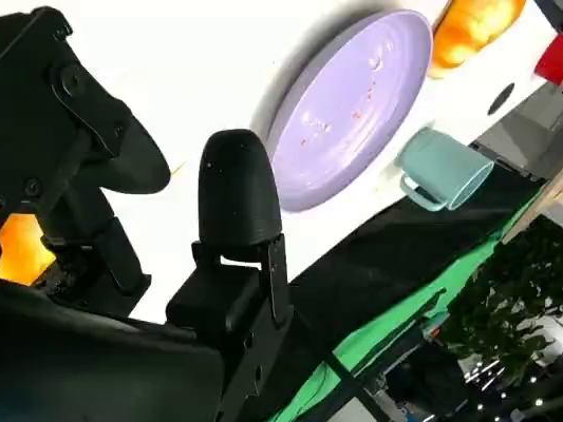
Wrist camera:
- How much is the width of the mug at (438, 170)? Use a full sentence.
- The mug at (438, 170) is approximately 118 mm in width.
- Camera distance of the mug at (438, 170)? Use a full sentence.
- The camera sees the mug at (438, 170) at a depth of 533 mm.
